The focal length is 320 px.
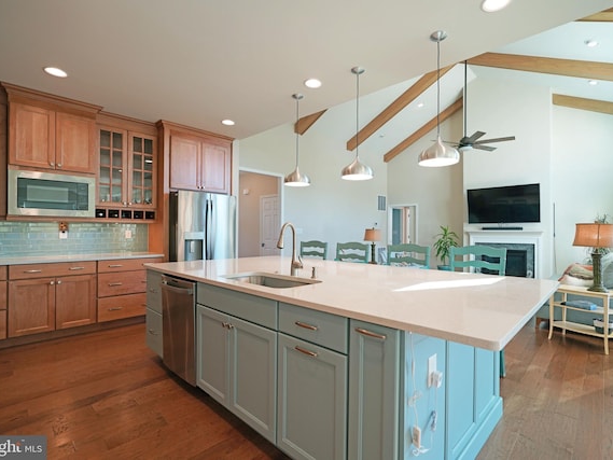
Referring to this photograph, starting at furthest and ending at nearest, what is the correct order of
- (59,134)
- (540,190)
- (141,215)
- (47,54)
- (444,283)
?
(540,190), (141,215), (59,134), (47,54), (444,283)

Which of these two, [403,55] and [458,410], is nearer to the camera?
[458,410]

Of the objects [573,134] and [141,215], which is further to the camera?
[573,134]

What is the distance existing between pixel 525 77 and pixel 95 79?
663 cm

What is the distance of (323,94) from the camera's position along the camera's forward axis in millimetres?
3287

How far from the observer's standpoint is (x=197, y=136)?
14.8 feet

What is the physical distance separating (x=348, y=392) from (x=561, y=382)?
219 centimetres

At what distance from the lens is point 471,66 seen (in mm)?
5935

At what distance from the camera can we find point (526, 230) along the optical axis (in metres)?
5.90

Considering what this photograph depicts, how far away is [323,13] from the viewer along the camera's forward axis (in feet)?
6.65

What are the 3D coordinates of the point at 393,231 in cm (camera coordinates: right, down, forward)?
(250, 3, 892)

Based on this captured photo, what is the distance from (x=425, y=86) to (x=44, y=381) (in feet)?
21.6

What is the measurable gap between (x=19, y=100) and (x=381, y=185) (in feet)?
23.6

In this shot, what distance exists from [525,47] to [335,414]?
5.68 m

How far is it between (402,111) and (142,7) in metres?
5.75

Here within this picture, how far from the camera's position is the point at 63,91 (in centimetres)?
329

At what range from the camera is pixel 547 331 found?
3.62 metres

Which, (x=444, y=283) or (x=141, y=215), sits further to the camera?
(x=141, y=215)

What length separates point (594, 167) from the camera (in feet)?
18.2

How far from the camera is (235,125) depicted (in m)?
4.30

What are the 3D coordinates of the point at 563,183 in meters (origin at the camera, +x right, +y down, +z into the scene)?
(4.89, -0.88, 5.82)

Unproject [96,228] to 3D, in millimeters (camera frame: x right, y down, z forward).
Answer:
(-2634, -14, 4061)

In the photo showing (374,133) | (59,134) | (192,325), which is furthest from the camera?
(374,133)
